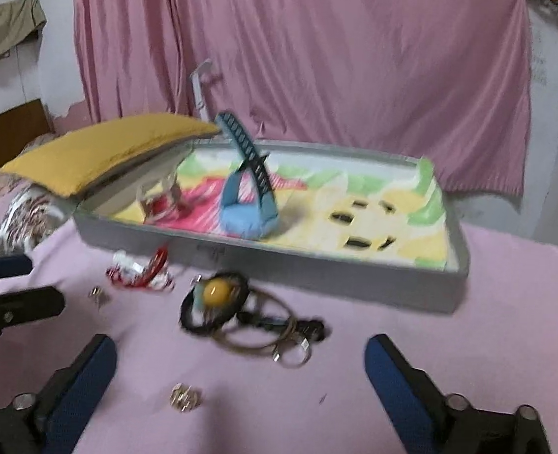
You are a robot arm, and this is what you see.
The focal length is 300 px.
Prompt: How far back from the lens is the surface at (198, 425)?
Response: Close to 126 millimetres.

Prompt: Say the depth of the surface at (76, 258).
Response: 247 millimetres, roughly.

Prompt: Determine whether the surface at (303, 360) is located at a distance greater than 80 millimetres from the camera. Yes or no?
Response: Yes

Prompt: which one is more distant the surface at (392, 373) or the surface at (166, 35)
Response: the surface at (166, 35)

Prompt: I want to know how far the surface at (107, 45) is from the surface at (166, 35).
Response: Around 483 millimetres.

